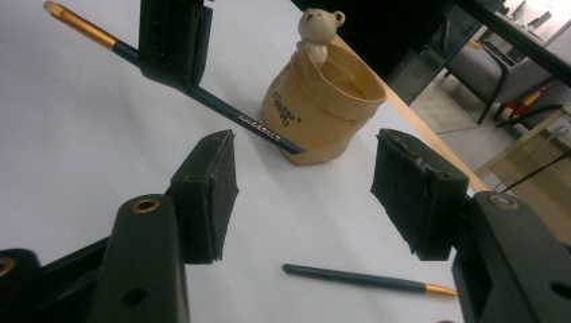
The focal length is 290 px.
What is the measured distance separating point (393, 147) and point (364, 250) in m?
0.142

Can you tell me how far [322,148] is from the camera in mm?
231

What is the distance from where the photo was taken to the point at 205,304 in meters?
0.146

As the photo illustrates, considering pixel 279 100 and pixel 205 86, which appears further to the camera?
pixel 205 86

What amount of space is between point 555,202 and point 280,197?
1487 millimetres

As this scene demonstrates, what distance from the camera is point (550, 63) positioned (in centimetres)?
85.2

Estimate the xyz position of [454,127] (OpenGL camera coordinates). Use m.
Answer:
(1.492, 0.301, -2.564)

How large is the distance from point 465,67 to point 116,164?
345.4cm

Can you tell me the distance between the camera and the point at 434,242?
8.0 cm

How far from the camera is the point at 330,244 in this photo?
20.5 centimetres

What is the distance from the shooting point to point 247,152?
22.9 cm

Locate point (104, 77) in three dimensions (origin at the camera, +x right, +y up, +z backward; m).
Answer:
(-0.134, 0.062, -0.215)

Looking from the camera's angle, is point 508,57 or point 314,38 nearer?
point 314,38

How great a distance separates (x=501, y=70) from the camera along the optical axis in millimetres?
2731

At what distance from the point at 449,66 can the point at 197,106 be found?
3.439 meters

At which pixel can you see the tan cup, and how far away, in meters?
(323, 111), 0.204 meters

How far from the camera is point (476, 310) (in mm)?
64

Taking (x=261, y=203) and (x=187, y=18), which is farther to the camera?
(x=261, y=203)

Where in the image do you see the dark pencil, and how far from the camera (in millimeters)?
(222, 111), 152 millimeters
